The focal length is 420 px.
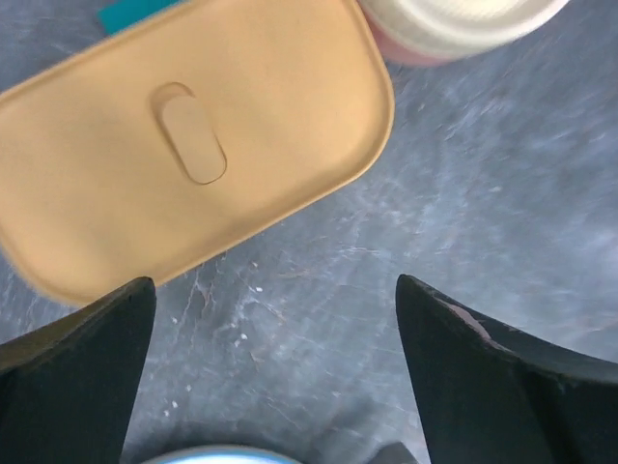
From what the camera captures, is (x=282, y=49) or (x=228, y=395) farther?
(x=228, y=395)

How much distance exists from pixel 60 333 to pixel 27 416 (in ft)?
0.077

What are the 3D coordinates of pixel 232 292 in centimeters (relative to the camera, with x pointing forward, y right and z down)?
(25.0, -4.7, 3.6)

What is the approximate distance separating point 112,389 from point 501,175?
0.260 metres

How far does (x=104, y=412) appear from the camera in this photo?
0.101m

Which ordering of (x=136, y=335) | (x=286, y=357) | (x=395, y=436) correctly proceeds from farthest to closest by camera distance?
(x=395, y=436) → (x=286, y=357) → (x=136, y=335)

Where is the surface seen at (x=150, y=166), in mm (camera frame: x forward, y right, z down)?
(184, -72, -29)

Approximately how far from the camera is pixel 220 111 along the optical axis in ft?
0.613

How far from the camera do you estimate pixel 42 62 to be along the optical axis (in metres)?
0.204

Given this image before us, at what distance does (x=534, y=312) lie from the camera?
306mm

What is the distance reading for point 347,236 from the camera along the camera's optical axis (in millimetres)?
262

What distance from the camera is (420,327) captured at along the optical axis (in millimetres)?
124

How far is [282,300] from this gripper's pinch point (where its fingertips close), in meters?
0.112

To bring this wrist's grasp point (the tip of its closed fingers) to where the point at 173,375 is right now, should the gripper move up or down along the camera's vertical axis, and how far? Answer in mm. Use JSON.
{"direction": "down", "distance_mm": 69}

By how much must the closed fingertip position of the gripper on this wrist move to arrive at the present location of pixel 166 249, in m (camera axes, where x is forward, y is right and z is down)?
(0.044, -0.054, -0.011)

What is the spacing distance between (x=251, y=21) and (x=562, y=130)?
0.218 metres

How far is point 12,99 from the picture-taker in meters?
0.165

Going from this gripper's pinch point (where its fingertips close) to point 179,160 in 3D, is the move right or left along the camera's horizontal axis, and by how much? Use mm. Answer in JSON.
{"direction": "left", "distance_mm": 46}

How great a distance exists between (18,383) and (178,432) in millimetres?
219

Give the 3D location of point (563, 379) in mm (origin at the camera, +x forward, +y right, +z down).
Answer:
(65, 38, 22)

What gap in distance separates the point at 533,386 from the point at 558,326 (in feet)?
0.932

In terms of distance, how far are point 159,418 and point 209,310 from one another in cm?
7.6

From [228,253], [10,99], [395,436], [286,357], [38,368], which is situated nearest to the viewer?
[38,368]

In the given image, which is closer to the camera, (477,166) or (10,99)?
(10,99)

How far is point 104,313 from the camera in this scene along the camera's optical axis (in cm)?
10.3

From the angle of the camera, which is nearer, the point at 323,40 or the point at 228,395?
the point at 323,40

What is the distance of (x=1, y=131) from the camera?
166mm
